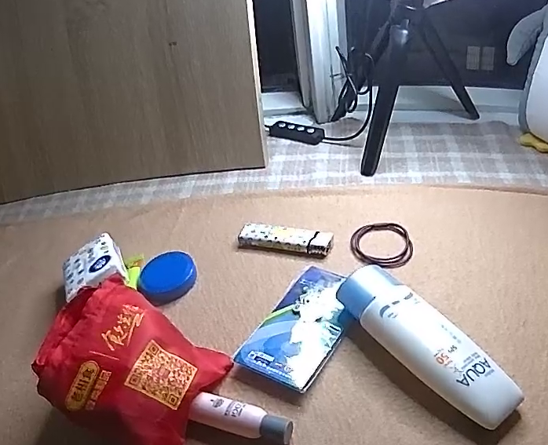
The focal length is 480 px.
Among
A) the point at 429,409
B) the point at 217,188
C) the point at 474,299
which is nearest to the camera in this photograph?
the point at 429,409

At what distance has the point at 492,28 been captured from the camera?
0.559 metres

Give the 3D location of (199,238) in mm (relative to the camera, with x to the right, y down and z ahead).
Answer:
(-72, 13, 461)

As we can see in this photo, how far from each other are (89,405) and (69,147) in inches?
15.57

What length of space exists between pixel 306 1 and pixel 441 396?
44.4cm

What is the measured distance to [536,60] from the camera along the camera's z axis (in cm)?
47.7

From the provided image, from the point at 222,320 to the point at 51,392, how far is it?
14.6 cm

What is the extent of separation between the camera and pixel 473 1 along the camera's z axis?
0.553 m

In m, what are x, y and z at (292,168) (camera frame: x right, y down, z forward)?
(0.019, -0.060, 0.536)

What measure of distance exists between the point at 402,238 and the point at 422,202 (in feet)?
0.193

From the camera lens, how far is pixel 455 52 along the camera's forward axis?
0.603 metres

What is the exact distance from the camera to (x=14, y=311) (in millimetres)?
435

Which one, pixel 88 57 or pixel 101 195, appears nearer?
pixel 88 57

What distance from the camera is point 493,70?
0.586m

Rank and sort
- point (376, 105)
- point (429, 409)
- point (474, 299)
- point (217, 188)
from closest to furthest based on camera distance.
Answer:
point (429, 409), point (474, 299), point (376, 105), point (217, 188)

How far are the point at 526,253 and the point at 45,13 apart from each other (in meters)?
0.576

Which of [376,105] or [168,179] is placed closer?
[376,105]

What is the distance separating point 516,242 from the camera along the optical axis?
1.263 ft

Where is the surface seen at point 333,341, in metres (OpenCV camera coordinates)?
(0.041, 0.083, 0.329)

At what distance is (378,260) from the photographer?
1.277 ft

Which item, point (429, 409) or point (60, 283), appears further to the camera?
point (60, 283)

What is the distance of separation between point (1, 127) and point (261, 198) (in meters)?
0.385

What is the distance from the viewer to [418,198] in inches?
17.84
